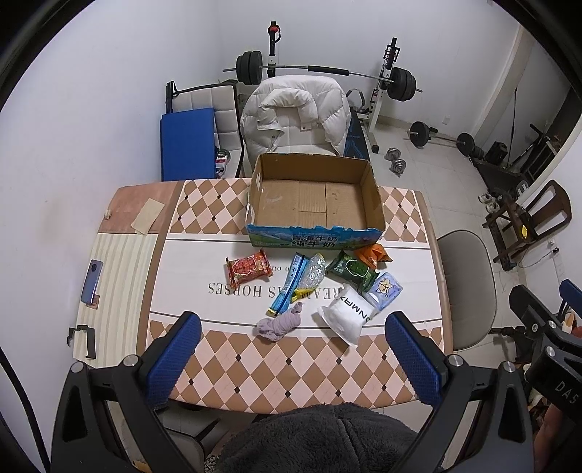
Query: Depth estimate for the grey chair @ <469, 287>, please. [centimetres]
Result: Its depth is about 45.9 centimetres.
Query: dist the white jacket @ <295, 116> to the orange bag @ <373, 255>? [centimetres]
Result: roughly 83.8 centimetres
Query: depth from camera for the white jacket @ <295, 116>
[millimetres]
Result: It's 978 millimetres away.
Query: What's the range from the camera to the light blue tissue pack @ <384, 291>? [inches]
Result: 19.1 inches, roughly.
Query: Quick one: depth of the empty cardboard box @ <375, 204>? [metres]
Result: Estimated at 0.531 metres.
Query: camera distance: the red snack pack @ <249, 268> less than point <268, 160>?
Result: Yes
